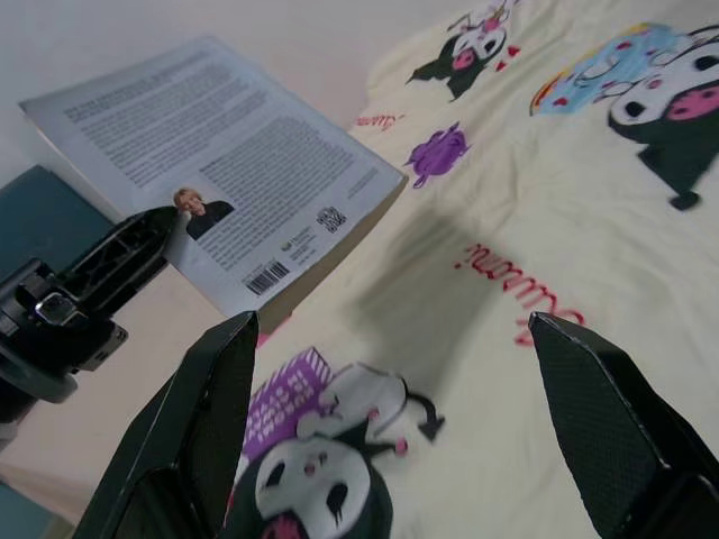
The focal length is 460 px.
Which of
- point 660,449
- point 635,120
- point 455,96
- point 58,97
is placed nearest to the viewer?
point 660,449

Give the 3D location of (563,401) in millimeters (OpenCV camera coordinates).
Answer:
(43, 29, 96)

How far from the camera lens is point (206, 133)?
313 millimetres

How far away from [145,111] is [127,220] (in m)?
0.104

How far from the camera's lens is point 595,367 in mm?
83

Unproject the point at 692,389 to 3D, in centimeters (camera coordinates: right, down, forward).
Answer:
(16.9, 6.2, 22.9)

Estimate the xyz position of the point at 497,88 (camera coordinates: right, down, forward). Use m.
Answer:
(0.188, -0.239, 0.614)

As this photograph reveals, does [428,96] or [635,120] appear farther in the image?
[428,96]

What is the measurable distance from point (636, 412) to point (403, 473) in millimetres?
246

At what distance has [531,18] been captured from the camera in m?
0.690

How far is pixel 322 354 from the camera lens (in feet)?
1.419

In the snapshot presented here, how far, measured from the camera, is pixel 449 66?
2.482 feet

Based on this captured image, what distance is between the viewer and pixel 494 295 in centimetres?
34.5

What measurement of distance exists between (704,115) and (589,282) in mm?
170

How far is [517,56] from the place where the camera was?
65.2cm

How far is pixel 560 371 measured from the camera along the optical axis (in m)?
0.098

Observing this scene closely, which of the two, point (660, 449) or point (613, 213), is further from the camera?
point (613, 213)

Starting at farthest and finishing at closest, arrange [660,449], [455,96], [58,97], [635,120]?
[455,96]
[635,120]
[58,97]
[660,449]

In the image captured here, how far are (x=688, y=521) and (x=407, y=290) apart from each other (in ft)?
1.086

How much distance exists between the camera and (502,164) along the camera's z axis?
0.470 meters

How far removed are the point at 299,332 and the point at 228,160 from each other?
242 mm

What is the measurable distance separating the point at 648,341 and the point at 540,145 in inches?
9.93
